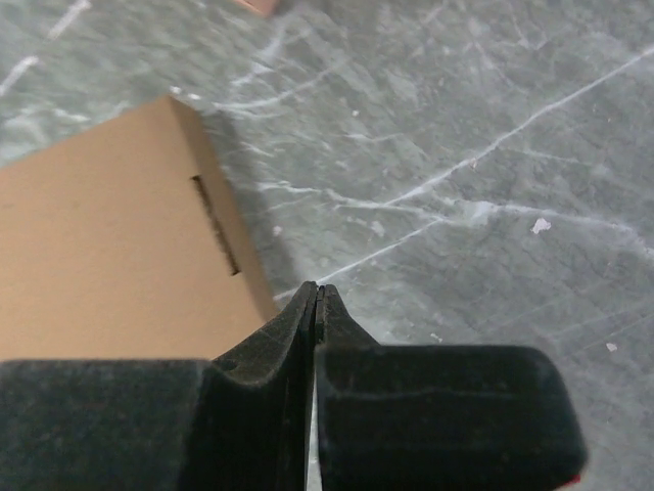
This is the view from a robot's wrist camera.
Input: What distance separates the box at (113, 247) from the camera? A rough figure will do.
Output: approximately 7 inches
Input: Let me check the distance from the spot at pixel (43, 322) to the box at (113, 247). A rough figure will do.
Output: approximately 2 inches
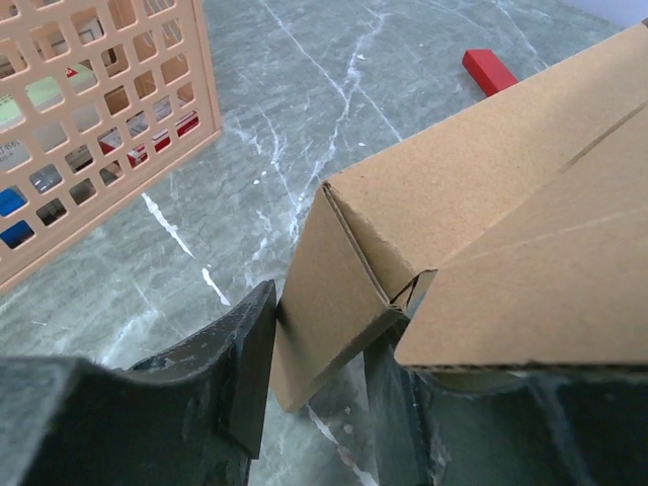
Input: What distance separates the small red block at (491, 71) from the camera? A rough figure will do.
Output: approximately 15 inches
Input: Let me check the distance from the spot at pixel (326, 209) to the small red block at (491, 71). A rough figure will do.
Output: approximately 14 inches
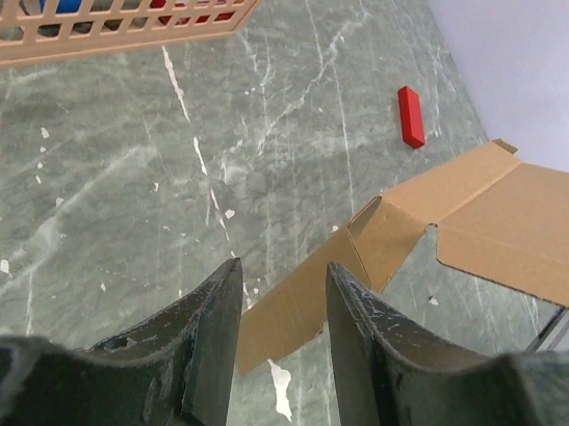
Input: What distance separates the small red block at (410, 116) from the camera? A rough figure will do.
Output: approximately 20 inches
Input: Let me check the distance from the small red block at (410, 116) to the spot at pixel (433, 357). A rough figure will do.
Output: approximately 19 inches
